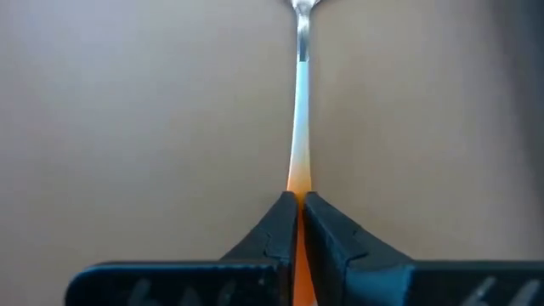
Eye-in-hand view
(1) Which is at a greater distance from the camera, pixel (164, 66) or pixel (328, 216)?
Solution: Pixel (164, 66)
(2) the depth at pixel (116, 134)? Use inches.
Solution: Approximately 4.4 inches
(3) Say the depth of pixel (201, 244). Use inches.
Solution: Approximately 4.4 inches
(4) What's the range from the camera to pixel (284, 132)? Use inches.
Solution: Approximately 4.4 inches
